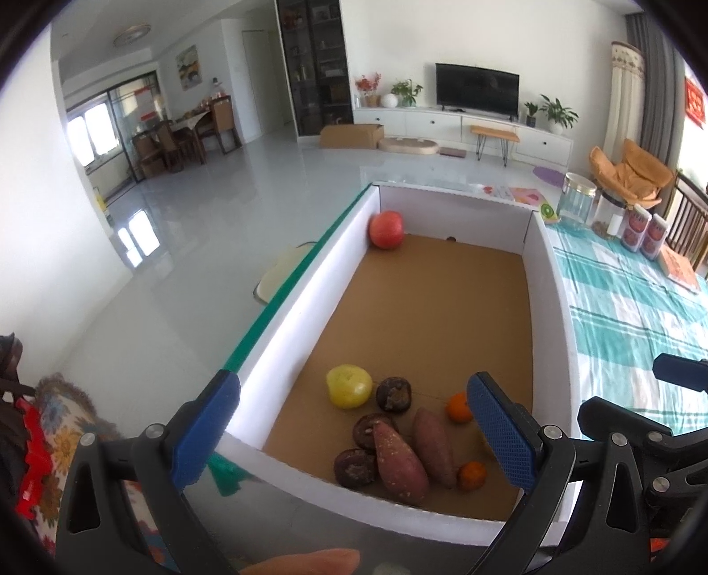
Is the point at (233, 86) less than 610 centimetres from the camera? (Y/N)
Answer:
Y
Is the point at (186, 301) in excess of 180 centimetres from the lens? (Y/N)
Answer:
N
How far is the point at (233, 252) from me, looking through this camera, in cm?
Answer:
158.5 centimetres
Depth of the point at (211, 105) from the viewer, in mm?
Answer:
2865 millimetres
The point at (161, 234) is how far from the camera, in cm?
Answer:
191.8 centimetres
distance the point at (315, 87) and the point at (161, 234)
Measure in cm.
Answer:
231.7 centimetres
